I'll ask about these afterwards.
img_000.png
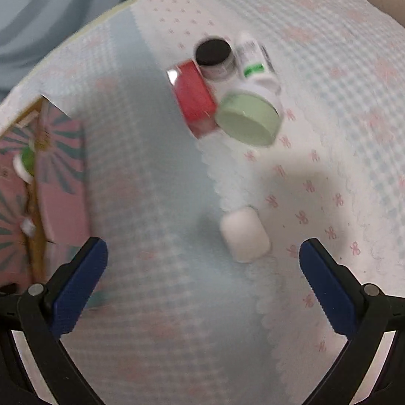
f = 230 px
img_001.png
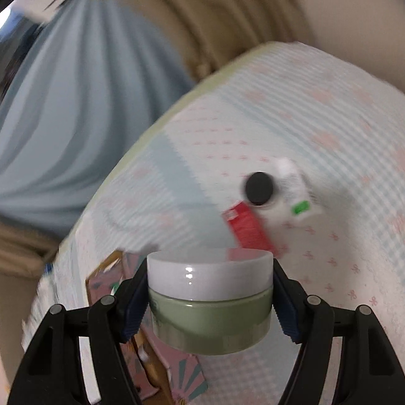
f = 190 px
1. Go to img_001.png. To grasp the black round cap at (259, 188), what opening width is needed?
5.1 centimetres
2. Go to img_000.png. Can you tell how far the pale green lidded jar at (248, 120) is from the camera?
22.7 centimetres
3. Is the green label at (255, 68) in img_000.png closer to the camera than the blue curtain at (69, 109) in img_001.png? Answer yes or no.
yes
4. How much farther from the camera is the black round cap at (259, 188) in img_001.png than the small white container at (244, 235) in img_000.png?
4.1 centimetres
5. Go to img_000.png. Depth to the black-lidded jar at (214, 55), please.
28.6 centimetres
